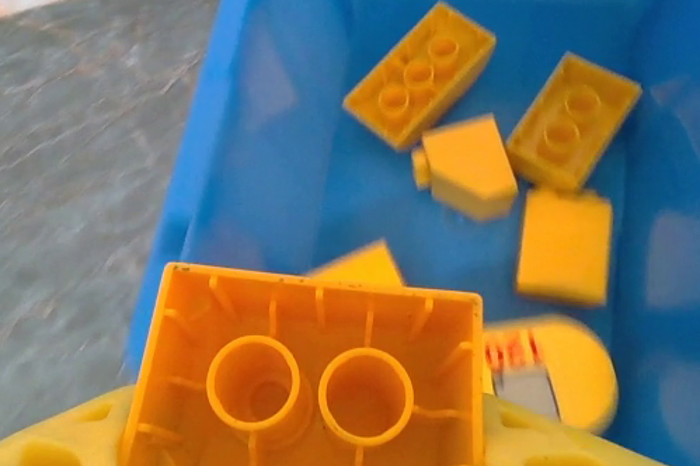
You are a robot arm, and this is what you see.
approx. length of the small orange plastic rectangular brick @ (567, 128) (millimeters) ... 52
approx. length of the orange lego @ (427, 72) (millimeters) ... 64
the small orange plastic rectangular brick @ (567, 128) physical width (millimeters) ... 32
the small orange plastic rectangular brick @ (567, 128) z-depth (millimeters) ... 216
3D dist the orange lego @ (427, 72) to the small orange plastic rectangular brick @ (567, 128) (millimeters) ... 62
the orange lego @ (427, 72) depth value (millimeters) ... 238
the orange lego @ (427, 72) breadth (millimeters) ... 35
